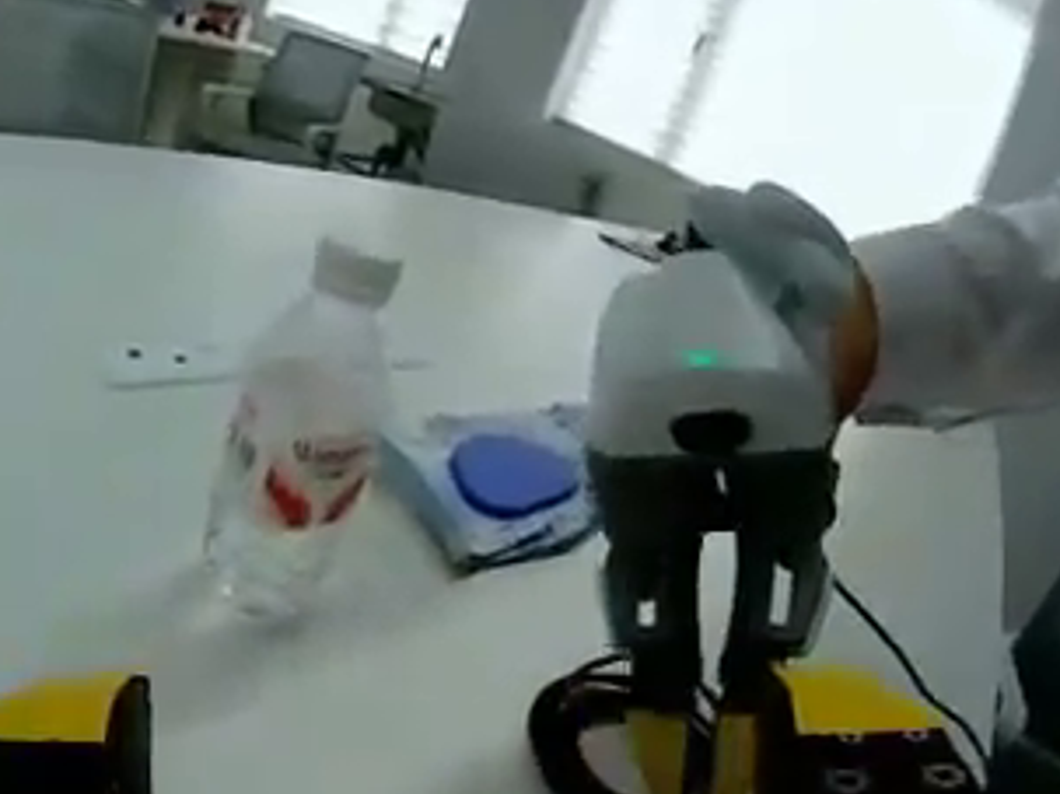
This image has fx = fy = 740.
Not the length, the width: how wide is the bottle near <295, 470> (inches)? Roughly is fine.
2 in
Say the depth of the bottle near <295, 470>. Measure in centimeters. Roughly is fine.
27 cm
